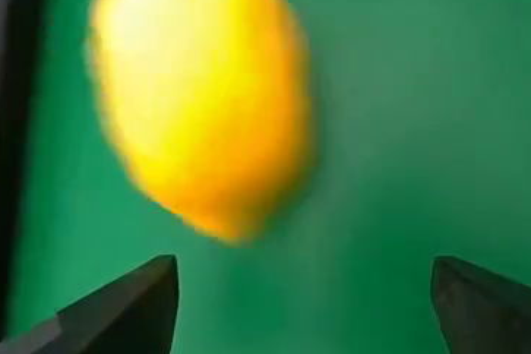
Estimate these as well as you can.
[request] Operator question: is the lemon at <202, 79> to the gripper's left in this view?
[reply] yes
[request] how far in front of the tool tip is the lemon at <202, 79>, along the approach
Roughly is fine.
[reply] approximately 5 millimeters
